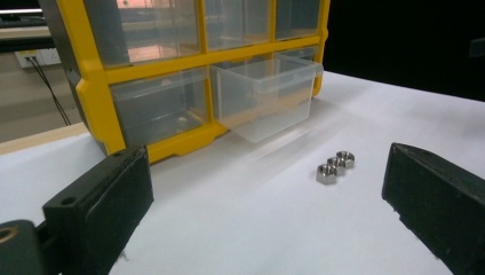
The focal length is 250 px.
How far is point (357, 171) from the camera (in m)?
0.295
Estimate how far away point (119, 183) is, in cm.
6.8
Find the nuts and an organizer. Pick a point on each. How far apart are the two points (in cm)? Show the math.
Nuts: pixel (335, 165), depth ≈ 28.6 cm
Organizer: pixel (171, 68), depth ≈ 28.1 cm
Gap in the image plane ≈ 21.9 cm
Depth gap = 28.6 − 28.1 = 0.5 cm
Straight-line distance = √(gap in the image plane² + depth gap²) = √(21.9² + 0.5²) = 21.9 cm
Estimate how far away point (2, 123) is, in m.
1.046
